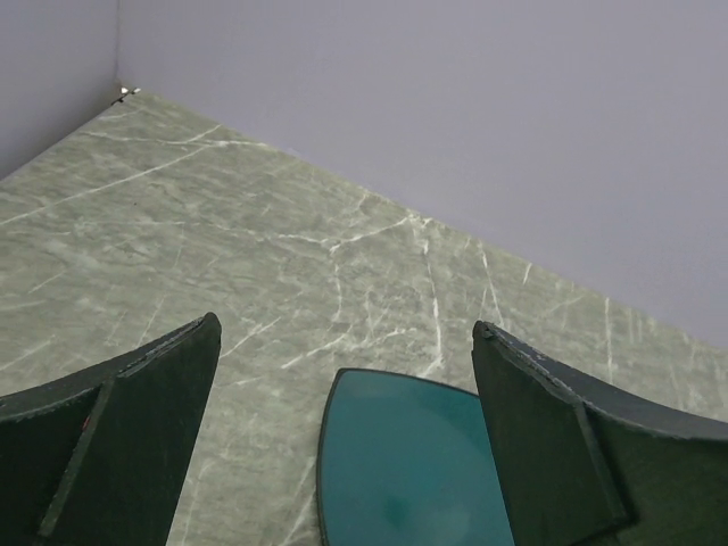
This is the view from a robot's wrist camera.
Prompt: Is the point at <680, 247> nearer to the point the photo was taken from than the point at <394, 41>?
Options: No | Yes
Response: No

Prompt: Is the point at <469, 465> nearer to the point the photo was taken from than the point at <114, 456>?
Options: No | Yes
Response: No

Prompt: Is the point at <720, 387> nearer to the point the photo was taken from than the point at <398, 490>?
Options: Yes | No
Response: No

Prompt: How far away from the viewer does the point at <373, 147> sit?
Options: 119 centimeters | 63 centimeters
Response: 63 centimeters

Prompt: What's the 3D distance the point at <680, 247> to the point at <720, 387>?
Options: 39 centimeters | 14 centimeters | 23 centimeters
Response: 23 centimeters

